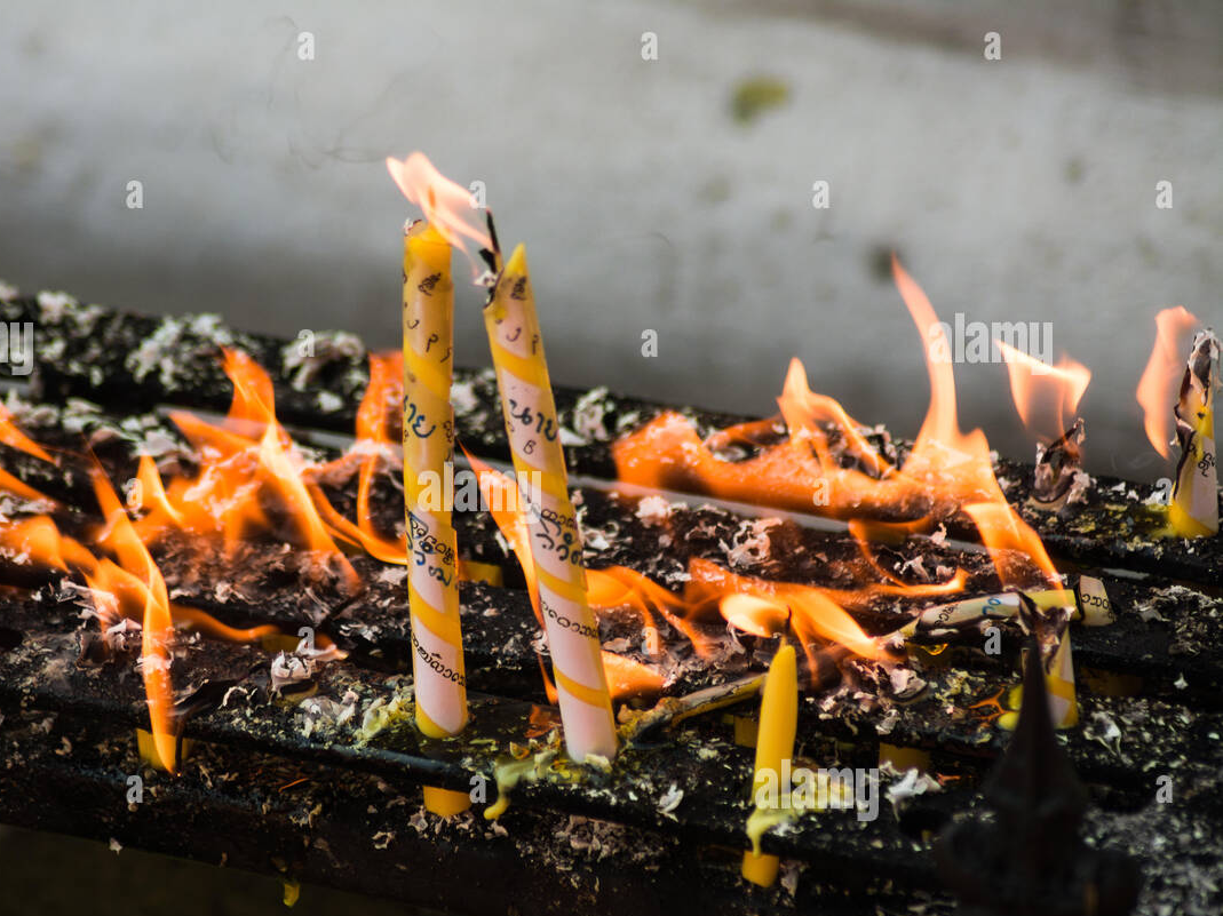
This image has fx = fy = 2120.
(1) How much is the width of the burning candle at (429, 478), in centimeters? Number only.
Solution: 1.7
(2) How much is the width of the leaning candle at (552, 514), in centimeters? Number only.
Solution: 1.7
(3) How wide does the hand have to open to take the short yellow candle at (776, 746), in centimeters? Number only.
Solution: 1.4
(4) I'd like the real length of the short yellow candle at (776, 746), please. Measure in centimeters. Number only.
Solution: 9.3
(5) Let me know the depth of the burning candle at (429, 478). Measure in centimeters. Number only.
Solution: 80.3
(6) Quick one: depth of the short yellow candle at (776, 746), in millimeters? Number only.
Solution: 810
